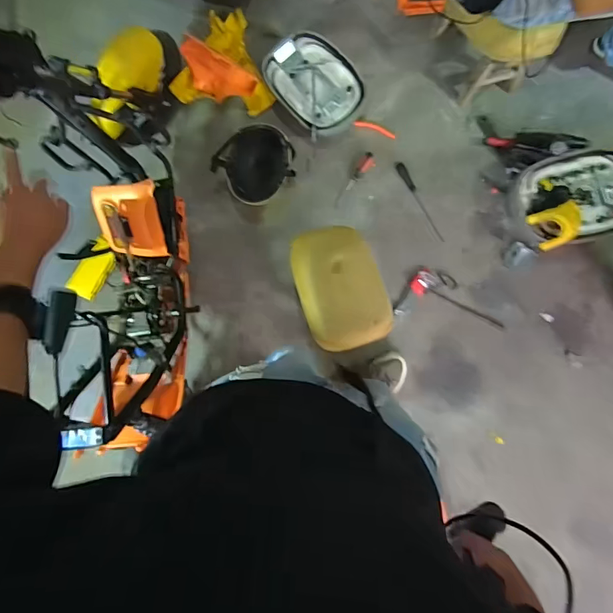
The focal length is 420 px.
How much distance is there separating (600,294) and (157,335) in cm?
132.8

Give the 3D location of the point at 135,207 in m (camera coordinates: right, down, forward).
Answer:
(-0.446, -0.260, 1.050)

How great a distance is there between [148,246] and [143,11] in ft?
3.37

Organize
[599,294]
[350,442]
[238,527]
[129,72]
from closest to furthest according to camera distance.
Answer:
[238,527] < [350,442] < [129,72] < [599,294]

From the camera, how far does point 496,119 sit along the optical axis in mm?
1453

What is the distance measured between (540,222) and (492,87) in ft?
1.67

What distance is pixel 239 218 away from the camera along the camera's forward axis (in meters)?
1.35

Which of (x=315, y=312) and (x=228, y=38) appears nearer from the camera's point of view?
(x=315, y=312)

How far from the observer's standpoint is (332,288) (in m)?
1.15

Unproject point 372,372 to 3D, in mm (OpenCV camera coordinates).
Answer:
(201, 193, 1377)

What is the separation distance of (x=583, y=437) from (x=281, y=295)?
40.23 inches

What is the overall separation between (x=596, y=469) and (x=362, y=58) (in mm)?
1551

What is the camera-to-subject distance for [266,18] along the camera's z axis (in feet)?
4.70

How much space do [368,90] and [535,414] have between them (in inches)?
45.89

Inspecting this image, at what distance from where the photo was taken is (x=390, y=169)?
1.41m

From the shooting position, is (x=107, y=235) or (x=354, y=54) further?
(x=354, y=54)

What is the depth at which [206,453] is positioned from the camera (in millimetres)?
557

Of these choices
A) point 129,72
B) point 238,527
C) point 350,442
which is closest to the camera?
point 238,527

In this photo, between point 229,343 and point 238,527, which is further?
point 229,343

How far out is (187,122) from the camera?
141.1 centimetres

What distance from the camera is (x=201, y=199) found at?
1.50m

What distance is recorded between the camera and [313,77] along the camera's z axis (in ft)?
4.43

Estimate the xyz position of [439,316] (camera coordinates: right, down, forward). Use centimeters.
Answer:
(42.4, 2.1, 140.7)
